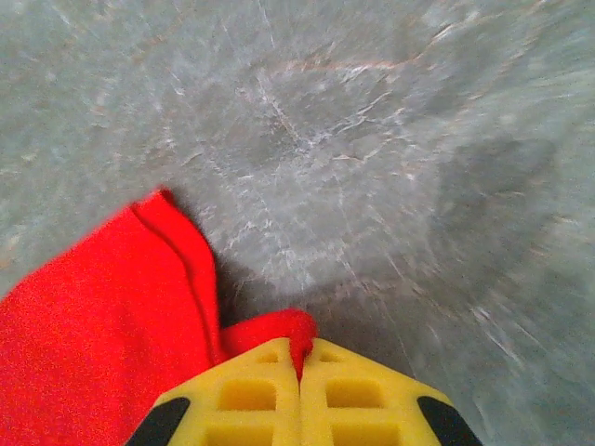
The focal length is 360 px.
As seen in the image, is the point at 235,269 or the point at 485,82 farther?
the point at 235,269

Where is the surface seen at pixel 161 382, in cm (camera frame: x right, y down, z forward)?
(-5.4, 6.3, 13.9)

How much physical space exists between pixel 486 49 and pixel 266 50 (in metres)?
0.066

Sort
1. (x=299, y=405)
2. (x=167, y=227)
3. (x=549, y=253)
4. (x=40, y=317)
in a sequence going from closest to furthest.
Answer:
1. (x=299, y=405)
2. (x=549, y=253)
3. (x=167, y=227)
4. (x=40, y=317)

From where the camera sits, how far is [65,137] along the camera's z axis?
17.0cm

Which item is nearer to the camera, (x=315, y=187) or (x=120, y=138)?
(x=315, y=187)

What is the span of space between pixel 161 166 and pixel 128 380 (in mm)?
87

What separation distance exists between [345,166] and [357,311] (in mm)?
45

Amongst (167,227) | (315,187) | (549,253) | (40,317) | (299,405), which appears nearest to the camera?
(299,405)

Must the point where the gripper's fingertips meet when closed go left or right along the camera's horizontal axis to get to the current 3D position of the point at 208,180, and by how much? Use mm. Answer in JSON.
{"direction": "left", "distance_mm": 35}

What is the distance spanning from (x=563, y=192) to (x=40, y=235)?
22.2 cm

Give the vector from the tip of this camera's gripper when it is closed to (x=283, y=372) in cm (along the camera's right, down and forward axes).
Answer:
(-0.4, -0.5, -2.1)

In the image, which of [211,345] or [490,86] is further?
[211,345]

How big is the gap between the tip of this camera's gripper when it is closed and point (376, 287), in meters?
0.032

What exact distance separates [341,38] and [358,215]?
0.174 ft

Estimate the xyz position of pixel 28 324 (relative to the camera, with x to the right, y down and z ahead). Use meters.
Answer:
(-0.131, 0.050, 0.173)

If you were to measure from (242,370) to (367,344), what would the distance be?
5.2 cm

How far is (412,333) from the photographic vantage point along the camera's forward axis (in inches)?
4.20

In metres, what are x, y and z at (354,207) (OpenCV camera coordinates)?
(0.016, -0.004, 0.111)

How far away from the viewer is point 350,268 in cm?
11.3

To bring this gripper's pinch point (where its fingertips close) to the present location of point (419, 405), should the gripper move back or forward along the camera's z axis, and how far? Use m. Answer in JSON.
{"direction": "back", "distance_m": 0.033}

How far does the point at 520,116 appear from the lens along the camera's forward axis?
0.295ft

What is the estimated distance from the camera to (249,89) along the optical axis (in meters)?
0.123

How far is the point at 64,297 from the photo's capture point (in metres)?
0.165

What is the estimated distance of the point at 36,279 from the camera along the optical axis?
0.175 m

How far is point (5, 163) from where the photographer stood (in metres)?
0.194

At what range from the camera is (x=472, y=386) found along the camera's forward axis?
10.0 centimetres
